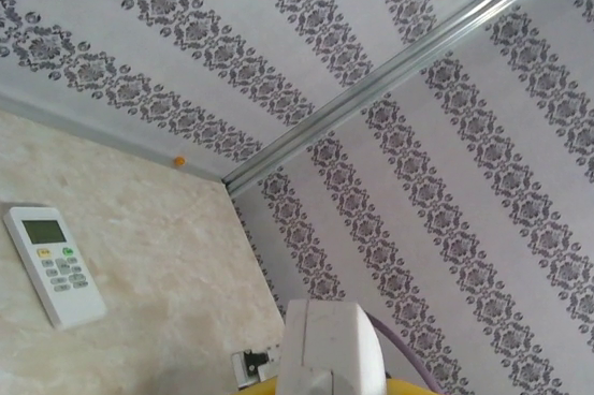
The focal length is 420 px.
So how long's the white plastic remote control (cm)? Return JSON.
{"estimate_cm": 13.0}
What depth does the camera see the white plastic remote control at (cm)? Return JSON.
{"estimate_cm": 41.3}
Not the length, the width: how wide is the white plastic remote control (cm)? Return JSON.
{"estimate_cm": 5.3}
